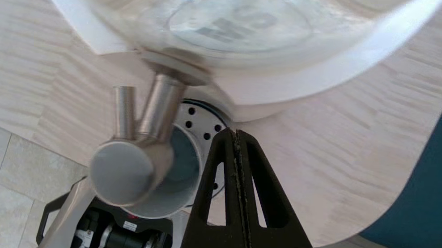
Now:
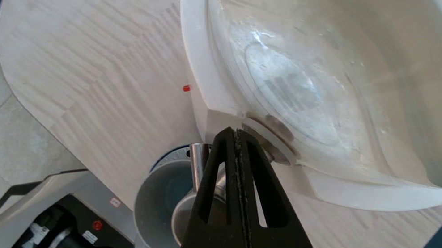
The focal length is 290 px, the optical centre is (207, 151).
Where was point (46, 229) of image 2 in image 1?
[91, 231]
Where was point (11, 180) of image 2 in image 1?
[47, 199]
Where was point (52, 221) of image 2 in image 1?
[93, 223]
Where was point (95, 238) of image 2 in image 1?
[134, 225]
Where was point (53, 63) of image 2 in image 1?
[10, 77]
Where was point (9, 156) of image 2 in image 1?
[36, 180]
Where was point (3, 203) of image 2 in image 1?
[45, 221]
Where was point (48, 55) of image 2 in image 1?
[2, 71]
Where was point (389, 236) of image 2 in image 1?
[392, 127]
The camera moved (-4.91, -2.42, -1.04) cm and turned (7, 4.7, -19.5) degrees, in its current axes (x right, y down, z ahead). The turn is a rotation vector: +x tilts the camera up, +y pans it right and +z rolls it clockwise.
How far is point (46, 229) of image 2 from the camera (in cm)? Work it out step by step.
In image 1: (91, 231)
Lens distortion: small
Without the rotation = (91, 231) rotated by (-7, -4.7, 19.5) degrees = (30, 222)
Parallax in x = 30 - 46 = -16 px
Pixels from centre = 30 - 207 = -177 px
Depth = (focal length * move right - pixels from centre * move ahead) / parallax = (290 * (-4.91) - (-177) * (-1.04)) / (-16) = (-1423.9 - 184.08) / (-16) = -1607.98 / (-16) = 100.5 cm
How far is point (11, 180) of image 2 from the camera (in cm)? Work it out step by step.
In image 1: (47, 199)
Lens distortion: small
Without the rotation = (47, 199) rotated by (-7, -4.7, 19.5) degrees = (-2, 174)
Parallax in x = -2 - 11 = -13 px
Pixels from centre = -2 - 207 = -209 px
Depth = (focal length * move right - pixels from centre * move ahead) / parallax = (290 * (-4.91) - (-209) * (-1.04)) / (-13) = (-1423.9 - 217.36) / (-13) = -1641.26 / (-13) = 126.3 cm
